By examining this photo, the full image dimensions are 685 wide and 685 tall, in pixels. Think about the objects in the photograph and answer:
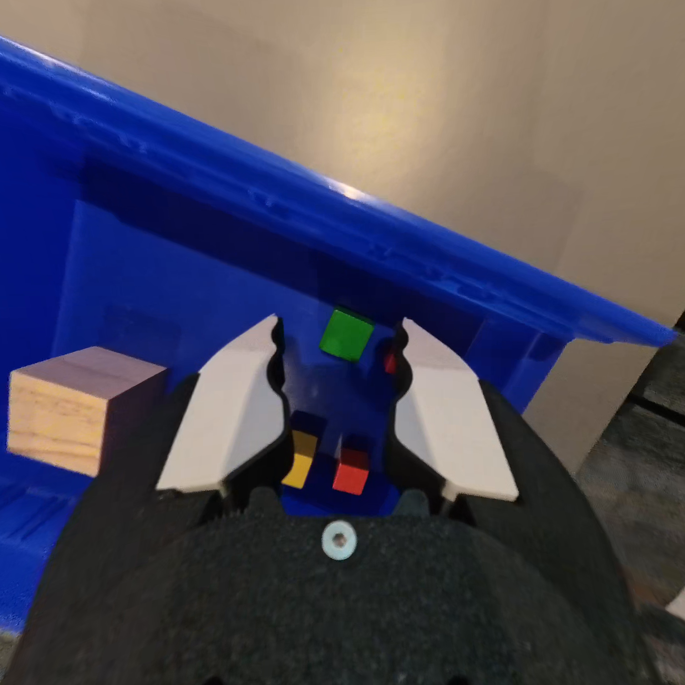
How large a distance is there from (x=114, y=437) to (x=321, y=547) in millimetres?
174

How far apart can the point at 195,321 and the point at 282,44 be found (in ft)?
0.537

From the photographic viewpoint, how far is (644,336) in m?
0.084

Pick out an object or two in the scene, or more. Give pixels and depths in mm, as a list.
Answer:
- plain wooden cube (74, 407): 151 mm
- blue plastic bin (185, 229): 177 mm
- small green cube (346, 339): 165 mm

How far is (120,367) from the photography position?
7.14 inches

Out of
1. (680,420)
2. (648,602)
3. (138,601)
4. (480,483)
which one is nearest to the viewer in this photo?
(138,601)

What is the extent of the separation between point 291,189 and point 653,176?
8.43 inches

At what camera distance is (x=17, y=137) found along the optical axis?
0.454 ft

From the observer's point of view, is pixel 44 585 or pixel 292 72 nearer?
pixel 44 585

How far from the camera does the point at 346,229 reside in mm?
97

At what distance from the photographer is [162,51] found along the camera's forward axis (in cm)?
15.6

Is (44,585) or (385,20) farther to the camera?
(385,20)

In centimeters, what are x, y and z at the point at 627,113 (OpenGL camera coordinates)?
(15.5, 12.4, -15.6)

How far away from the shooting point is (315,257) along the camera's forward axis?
17.8cm

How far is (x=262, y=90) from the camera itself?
160mm

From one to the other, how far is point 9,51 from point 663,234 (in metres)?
0.292

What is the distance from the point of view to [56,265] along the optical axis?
0.178 m

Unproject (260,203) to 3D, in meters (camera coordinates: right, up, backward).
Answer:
(-0.032, 0.054, -0.112)
